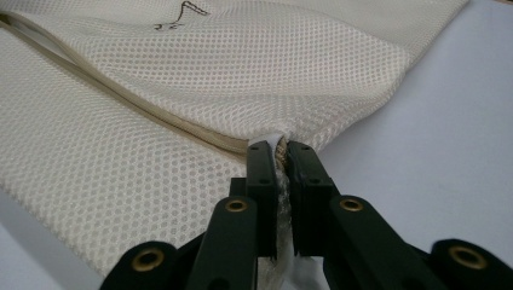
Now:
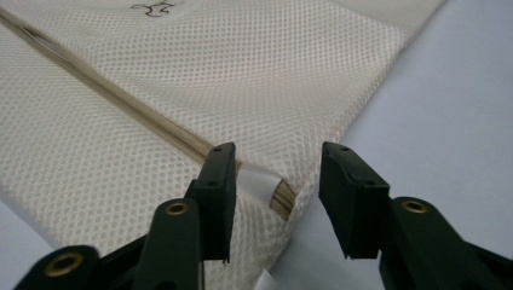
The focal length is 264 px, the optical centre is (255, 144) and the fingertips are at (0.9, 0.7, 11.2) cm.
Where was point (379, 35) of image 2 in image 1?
[384, 55]
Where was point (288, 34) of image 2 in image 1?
[294, 49]
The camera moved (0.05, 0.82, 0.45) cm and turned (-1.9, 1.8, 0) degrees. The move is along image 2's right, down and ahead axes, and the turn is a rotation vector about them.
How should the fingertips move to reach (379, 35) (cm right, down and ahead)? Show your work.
Same point in image 1: (384, 55)
Lens distortion: small, but the point shifts too little to triangulate reliably
Estimated depth: about 21.7 cm
Right of the camera = (x - centre x) * depth / focal length = (379 - 255) * 21.7 / 264 = 10.2 cm
Down from the camera = (y - centre y) * depth / focal length = (35 - 144) * 21.7 / 264 = -9.0 cm
From the fingertips = (right, down, depth) - fingertips = (10.2, -9.0, 21.7) - (0.9, 0.7, 11.2) = (9.3, -9.7, 10.5) cm
Between the fingers? no
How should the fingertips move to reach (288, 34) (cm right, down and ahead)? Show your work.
Same point in image 1: (294, 49)
Lens distortion: small
With the camera's turn undone = (294, 49) rotated by (1.9, -1.8, 0) degrees = (286, 39)
Disparity in y = 39 - 34 = 5 px, too small to triangulate
Estimated depth: about 21.7 cm
Right of the camera = (x - centre x) * depth / focal length = (288 - 255) * 21.7 / 264 = 2.7 cm
Down from the camera = (y - centre y) * depth / focal length = (34 - 144) * 21.7 / 264 = -9.0 cm
From the fingertips = (right, down, depth) - fingertips = (2.7, -9.0, 21.7) - (0.9, 0.7, 11.2) = (1.8, -9.7, 10.5) cm
Between the fingers? no
